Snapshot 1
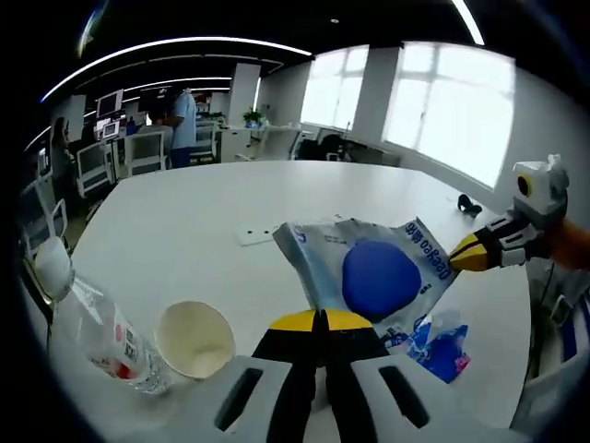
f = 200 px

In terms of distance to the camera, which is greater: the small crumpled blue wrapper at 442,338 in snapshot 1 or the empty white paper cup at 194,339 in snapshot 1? the small crumpled blue wrapper
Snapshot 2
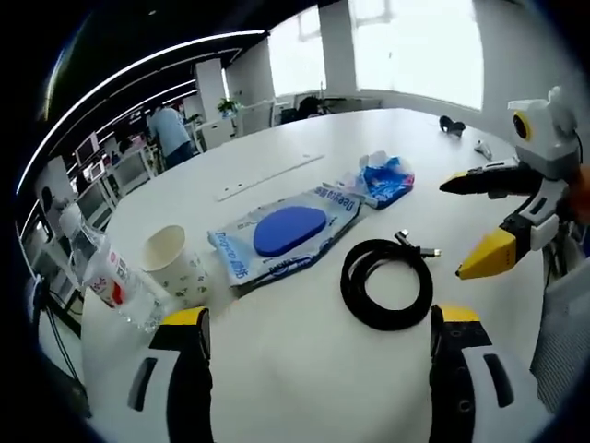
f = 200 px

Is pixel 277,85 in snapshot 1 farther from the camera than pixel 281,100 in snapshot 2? yes
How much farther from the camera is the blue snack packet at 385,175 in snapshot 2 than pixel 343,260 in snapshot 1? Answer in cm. 18.2 centimetres
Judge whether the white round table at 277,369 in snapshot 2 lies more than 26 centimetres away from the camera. no
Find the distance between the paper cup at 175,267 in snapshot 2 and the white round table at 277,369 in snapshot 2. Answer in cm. 13.0 centimetres
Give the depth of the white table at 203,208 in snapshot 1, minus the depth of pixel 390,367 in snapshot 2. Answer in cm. 29.8 centimetres
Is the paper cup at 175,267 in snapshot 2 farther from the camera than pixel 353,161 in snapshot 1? no
